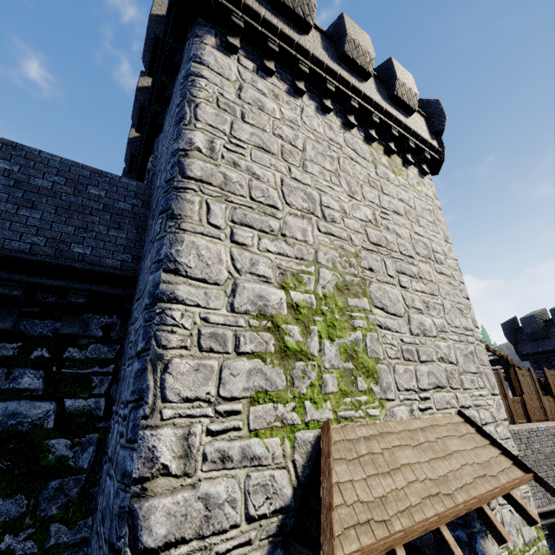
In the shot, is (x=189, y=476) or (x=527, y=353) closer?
(x=189, y=476)

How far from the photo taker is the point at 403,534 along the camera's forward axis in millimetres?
3631

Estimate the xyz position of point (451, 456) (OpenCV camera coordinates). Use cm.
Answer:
(333, 343, 532)

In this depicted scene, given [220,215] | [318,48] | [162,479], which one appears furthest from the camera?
[318,48]

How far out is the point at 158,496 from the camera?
3076 mm

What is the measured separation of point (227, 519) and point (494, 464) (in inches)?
223

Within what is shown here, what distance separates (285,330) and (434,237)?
23.8 ft

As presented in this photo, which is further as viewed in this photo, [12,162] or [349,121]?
[349,121]

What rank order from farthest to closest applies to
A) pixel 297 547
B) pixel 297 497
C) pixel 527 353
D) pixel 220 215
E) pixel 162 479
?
pixel 527 353
pixel 220 215
pixel 297 497
pixel 297 547
pixel 162 479

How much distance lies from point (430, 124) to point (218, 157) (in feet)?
34.9

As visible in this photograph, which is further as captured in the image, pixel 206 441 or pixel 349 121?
pixel 349 121

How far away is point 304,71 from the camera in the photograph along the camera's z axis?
303 inches

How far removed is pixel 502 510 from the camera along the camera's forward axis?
20.5 feet

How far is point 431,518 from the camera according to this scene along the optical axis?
4.02m

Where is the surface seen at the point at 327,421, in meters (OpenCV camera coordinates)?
(0.82, 2.35, 4.54)

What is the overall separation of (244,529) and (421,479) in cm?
300

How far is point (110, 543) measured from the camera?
2.99m

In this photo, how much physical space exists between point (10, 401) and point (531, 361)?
30.8m

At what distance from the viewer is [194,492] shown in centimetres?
326

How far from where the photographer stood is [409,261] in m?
7.87

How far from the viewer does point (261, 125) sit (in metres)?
6.36

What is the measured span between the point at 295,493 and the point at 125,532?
2.12 m

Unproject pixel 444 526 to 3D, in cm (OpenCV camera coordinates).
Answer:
(247, 368, 410)
